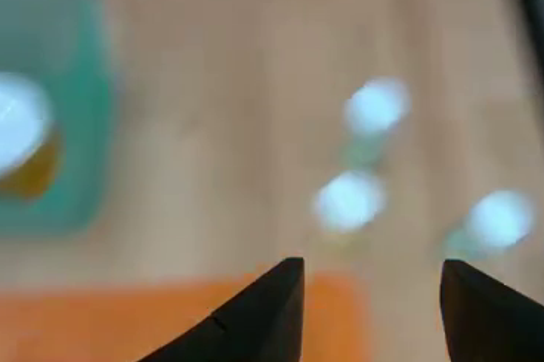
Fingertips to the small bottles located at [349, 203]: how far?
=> 119 mm
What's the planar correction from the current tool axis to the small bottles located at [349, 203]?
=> 2 mm to the left / 23 mm down
